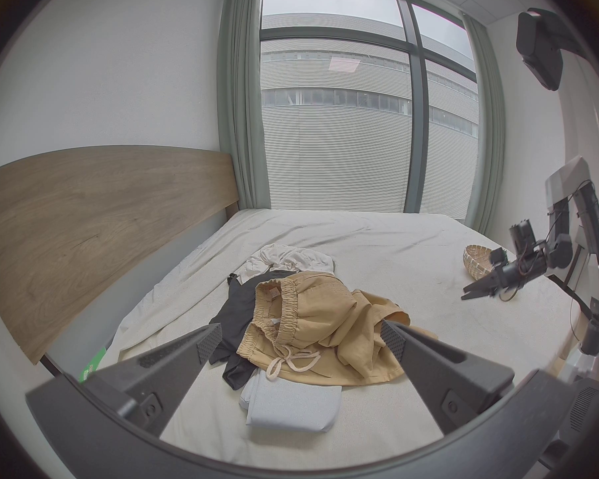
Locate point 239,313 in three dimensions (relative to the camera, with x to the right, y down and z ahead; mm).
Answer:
(-142, 176, 373)

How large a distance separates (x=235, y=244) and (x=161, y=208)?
0.369 m

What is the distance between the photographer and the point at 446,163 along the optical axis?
121.8 centimetres

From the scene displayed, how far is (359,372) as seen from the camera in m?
0.259

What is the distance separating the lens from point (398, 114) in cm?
117.6

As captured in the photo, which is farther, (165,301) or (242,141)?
(242,141)

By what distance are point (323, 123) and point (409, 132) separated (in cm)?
80.7

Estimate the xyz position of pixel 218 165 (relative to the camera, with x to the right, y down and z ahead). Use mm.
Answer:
(-537, -493, 1018)

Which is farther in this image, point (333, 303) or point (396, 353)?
point (333, 303)

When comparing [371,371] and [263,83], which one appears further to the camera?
[263,83]

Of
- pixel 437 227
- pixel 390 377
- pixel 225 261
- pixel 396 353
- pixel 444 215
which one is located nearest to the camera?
pixel 396 353

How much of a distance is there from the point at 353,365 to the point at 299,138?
1483mm

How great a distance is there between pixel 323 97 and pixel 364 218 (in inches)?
41.28

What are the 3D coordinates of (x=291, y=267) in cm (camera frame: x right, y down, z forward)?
(-2.8, 9.7, 57.9)

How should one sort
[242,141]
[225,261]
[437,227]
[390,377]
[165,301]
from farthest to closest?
[242,141] > [437,227] > [225,261] > [165,301] > [390,377]

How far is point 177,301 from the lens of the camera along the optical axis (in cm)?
42.9

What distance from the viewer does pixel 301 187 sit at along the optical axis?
1.442 m

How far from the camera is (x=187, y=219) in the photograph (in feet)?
2.353

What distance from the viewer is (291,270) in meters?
0.574

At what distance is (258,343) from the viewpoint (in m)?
0.304

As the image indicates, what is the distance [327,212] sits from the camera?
1335mm

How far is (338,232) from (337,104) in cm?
110.5

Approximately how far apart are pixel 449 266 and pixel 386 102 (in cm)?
141.7
